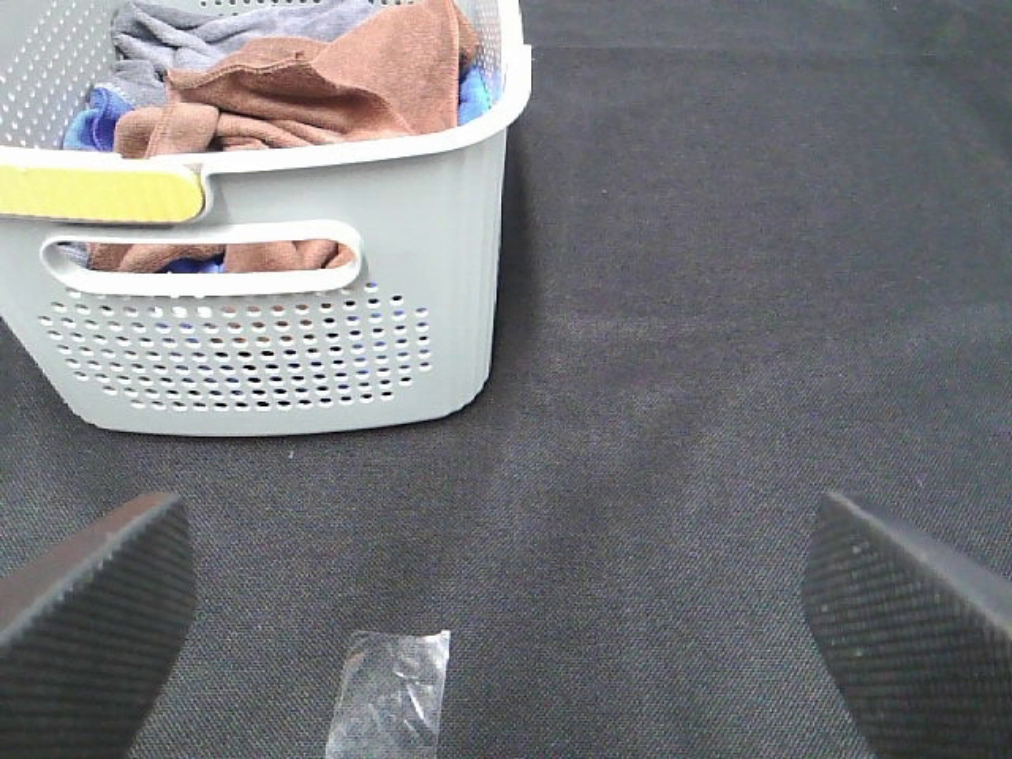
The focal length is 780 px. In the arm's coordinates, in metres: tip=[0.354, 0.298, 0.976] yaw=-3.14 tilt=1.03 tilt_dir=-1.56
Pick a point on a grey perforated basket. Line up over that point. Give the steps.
Grey perforated basket: at (286, 350)
Going straight down, the gripper lands: below the picture
Offset right in the picture ≈ -0.098 m
Offset up in the picture ≈ 0.170 m
Picture right, in the arm's axes = (cos(yaw), sin(yaw)) = (cos(-3.14), sin(-3.14)) = (-1.000, -0.002)
Picture up, in the arm's axes = (-sin(yaw), cos(yaw)) = (0.002, -1.000)
Move = offset right × picture right + offset up × picture up = -0.098 × (-1.000, -0.002) + 0.170 × (0.002, -1.000) = (0.098, -0.170) m
Goal = tip + move = (0.354, 0.298) + (0.098, -0.170) = (0.452, 0.128) m
Length of the move = √(0.098² + (-0.170)²) = 0.196 m
Lined up before the move (within 0.02 m)? 0.196 ≥ 0.02, so no
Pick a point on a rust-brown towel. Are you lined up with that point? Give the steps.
Rust-brown towel: at (302, 87)
Going straight down, the gripper lands: below the picture
Offset right in the picture ≈ -0.110 m
Offset up in the picture ≈ 0.334 m
Picture right, in the arm's axes = (cos(yaw), sin(yaw)) = (cos(-3.14), sin(-3.14)) = (-1.000, -0.002)
Picture up, in the arm's axes = (-sin(yaw), cos(yaw)) = (0.002, -1.000)
Move = offset right × picture right + offset up × picture up = -0.110 × (-1.000, -0.002) + 0.334 × (0.002, -1.000) = (0.111, -0.334) m
Goal = tip + move = (0.354, 0.298) + (0.111, -0.334) = (0.465, -0.036) m
Length of the move = √(0.111² + (-0.334)²) = 0.352 m
Lined up (within 0.02 m)? 0.352 ≥ 0.02, so no
